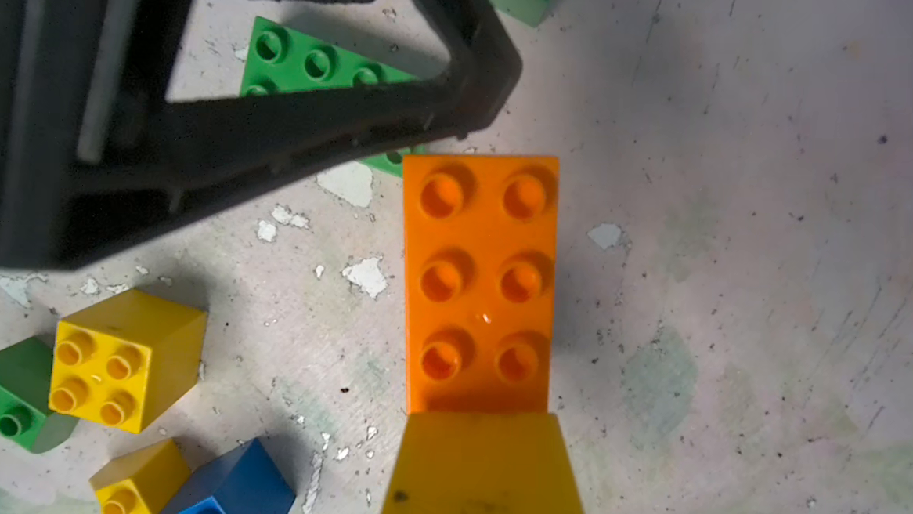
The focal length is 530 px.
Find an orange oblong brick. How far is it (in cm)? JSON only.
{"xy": [479, 203], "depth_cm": 10.4}
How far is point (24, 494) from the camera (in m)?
0.235
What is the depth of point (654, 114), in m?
0.197
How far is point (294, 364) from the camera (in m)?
0.219
